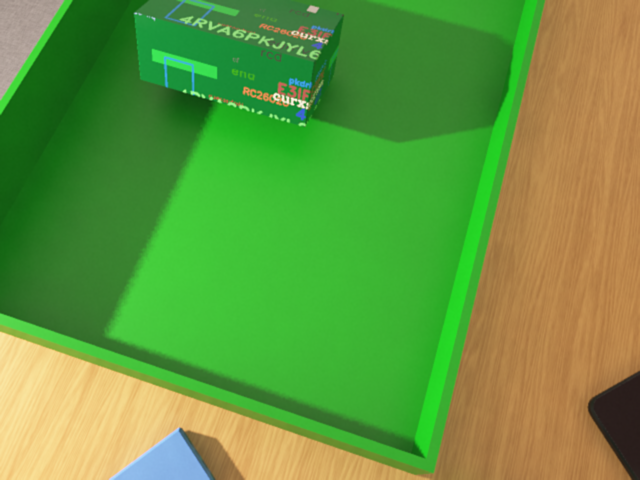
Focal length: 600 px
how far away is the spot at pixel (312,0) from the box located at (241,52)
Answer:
Close to 172mm.
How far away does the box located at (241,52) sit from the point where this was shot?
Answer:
Estimated at 485mm.
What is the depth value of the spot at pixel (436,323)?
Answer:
Roughly 489mm from the viewpoint.
